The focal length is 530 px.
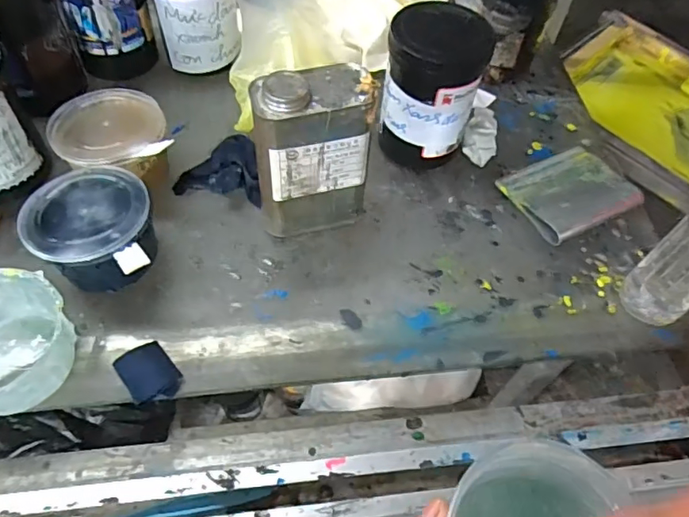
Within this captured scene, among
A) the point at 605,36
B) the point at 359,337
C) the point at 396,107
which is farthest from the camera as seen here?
the point at 605,36

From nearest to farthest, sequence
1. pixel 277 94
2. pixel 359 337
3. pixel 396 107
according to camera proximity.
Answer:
pixel 277 94, pixel 359 337, pixel 396 107

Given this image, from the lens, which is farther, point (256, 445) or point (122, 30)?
point (122, 30)

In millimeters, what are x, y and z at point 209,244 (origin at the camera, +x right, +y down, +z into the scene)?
(-142, -15, 560)

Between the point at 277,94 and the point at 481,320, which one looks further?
the point at 481,320

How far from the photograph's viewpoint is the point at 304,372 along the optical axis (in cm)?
49.4

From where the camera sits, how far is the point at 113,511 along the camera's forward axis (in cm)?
42.8

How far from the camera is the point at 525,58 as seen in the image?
0.717 meters

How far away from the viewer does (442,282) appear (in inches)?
21.51

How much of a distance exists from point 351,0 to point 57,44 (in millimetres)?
395

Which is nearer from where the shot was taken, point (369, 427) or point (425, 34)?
point (369, 427)

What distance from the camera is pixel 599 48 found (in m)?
0.971

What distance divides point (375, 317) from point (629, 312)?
0.866 ft

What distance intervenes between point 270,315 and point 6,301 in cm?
24.0

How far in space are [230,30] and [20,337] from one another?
42.9cm

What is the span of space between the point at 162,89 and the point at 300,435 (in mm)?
469

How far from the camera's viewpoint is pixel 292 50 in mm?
630

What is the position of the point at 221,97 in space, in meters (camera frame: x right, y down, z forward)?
(-0.157, -0.206, 0.681)

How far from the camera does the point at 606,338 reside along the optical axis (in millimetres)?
537

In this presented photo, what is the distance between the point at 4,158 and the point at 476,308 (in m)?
0.494

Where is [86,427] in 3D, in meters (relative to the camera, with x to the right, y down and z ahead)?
(-0.462, 0.303, 0.953)

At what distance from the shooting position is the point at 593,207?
1.972ft

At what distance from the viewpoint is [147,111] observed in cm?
56.4
